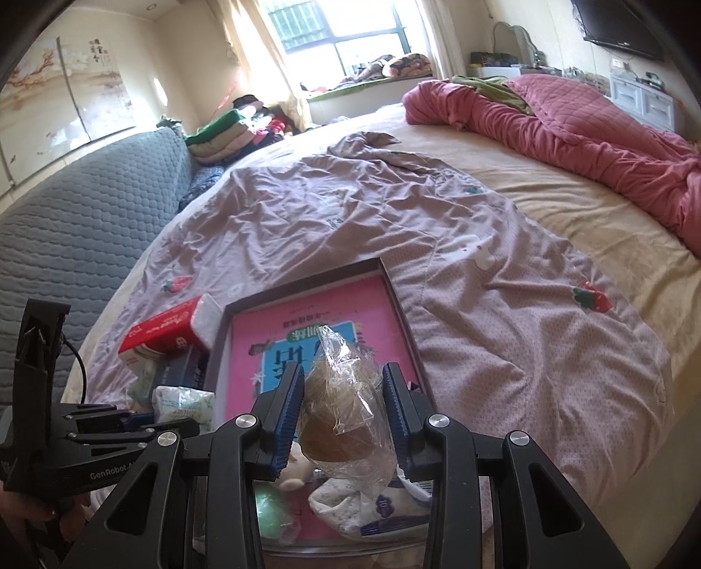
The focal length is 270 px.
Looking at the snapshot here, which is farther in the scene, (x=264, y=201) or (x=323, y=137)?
(x=323, y=137)

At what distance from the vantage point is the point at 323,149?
997mm

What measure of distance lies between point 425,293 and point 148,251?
3.403 ft

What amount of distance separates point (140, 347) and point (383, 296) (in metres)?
0.34

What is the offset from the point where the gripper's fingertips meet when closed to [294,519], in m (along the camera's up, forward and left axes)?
(-0.128, 0.021, 0.040)

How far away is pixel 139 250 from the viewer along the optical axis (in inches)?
35.05

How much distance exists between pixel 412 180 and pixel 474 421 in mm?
506

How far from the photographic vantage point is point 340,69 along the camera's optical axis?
247.7cm

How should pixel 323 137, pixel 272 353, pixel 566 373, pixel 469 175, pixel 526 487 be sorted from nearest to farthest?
pixel 526 487 < pixel 566 373 < pixel 272 353 < pixel 469 175 < pixel 323 137

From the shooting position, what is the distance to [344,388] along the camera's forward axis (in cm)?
10.2

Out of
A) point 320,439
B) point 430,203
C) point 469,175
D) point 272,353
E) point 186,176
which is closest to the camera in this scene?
point 320,439

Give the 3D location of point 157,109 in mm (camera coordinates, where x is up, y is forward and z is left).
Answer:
(1570, 1391, 1553)

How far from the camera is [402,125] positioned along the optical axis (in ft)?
3.18

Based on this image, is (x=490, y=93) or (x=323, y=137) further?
(x=323, y=137)

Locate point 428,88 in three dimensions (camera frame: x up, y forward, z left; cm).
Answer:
(81.4, 77.3, -32.0)

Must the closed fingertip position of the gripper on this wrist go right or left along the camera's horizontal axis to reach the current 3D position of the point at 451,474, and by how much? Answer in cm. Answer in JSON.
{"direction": "right", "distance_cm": 2.5}

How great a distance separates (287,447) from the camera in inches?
3.10

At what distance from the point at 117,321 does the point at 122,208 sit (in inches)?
26.33

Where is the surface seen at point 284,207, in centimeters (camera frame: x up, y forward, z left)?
(22.5, 62.2, 15.0)

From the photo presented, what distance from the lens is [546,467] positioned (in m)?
0.05

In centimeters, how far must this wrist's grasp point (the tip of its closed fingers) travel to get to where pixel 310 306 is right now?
22.2

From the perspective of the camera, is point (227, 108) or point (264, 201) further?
point (227, 108)

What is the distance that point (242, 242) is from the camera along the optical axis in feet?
1.83

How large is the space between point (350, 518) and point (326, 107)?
3.04 meters

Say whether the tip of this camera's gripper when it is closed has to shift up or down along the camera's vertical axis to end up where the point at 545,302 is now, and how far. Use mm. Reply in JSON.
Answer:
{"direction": "up", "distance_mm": 33}

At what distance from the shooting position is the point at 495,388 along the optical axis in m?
0.20

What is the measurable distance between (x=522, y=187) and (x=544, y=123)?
0.28 m
